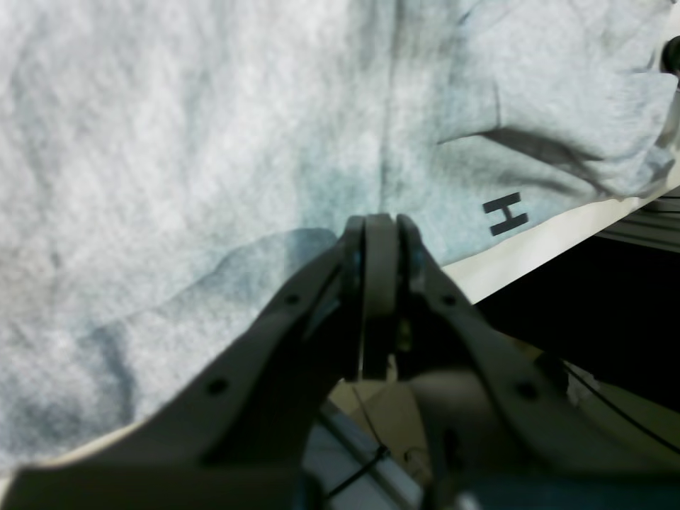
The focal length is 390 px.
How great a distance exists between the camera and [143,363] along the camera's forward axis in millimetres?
135

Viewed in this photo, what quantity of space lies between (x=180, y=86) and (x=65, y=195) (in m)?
0.044

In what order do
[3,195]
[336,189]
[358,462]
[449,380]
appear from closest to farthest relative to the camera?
[449,380]
[3,195]
[336,189]
[358,462]

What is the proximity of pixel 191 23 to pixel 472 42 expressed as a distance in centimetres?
11.8

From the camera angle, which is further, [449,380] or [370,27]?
[370,27]

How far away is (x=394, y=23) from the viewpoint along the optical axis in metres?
0.143

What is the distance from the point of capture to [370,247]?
0.101 metres

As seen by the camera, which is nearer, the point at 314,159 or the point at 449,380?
the point at 449,380

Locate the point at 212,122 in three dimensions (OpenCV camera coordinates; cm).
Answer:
(-4.0, -4.2, 12.6)

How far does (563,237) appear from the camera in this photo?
0.271 m

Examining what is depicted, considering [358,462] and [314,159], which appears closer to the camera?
[314,159]

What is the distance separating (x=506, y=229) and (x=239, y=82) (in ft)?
0.532

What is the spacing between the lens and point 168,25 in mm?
114

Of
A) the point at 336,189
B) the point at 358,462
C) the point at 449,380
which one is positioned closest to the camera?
the point at 449,380

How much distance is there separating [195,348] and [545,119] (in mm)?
191

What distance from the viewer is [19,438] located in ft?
0.414

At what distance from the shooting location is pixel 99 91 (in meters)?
0.111

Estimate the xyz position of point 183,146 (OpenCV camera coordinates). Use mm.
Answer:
(-47, -33, 123)

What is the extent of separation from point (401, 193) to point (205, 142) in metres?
0.081

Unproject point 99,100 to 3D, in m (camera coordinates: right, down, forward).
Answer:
(-0.065, -0.042, 0.112)

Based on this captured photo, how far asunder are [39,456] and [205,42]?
139mm

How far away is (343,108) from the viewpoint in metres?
0.145

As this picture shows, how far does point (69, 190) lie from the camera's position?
113 millimetres
